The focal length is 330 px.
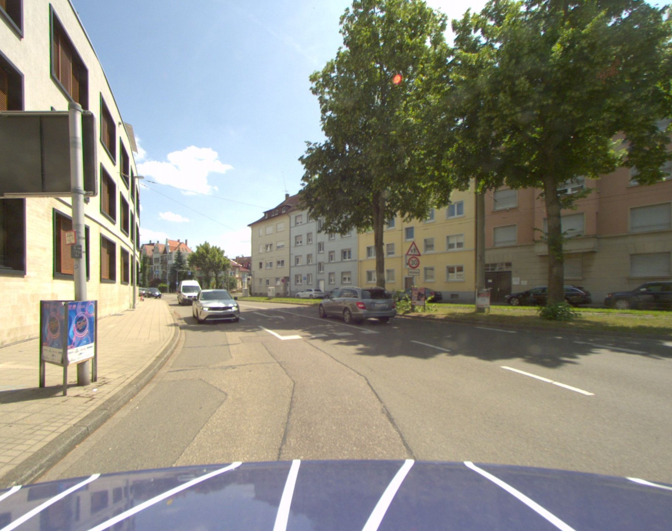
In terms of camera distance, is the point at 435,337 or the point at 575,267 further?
the point at 575,267

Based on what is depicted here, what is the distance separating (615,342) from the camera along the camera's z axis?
9.13m

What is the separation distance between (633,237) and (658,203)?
7.66ft

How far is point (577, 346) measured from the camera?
858cm

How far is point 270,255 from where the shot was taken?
58064mm

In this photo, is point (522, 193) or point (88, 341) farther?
point (522, 193)

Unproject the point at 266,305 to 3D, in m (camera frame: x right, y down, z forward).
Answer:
(-5.97, 3.32, 27.03)

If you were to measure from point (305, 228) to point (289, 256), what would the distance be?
5.81 m

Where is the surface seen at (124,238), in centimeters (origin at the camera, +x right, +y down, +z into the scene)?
(-1270, -162, 1877)

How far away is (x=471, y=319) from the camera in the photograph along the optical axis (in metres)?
13.1

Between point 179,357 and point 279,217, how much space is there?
165ft

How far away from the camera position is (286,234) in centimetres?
5467

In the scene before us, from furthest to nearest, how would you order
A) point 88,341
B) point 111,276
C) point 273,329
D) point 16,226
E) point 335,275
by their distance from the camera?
point 335,275, point 111,276, point 273,329, point 16,226, point 88,341

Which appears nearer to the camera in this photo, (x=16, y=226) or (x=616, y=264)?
(x=16, y=226)

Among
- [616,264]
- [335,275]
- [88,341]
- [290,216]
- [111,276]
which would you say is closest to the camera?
[88,341]

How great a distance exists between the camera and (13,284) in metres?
7.20

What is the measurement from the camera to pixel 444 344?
896cm

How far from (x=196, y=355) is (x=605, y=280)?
1121 inches

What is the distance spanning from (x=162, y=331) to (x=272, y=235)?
47709mm

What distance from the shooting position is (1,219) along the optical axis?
739 cm

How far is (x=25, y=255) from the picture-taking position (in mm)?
7756

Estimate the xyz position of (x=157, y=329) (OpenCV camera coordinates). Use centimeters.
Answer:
(-673, 237, 1164)

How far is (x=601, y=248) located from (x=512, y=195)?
24.9ft
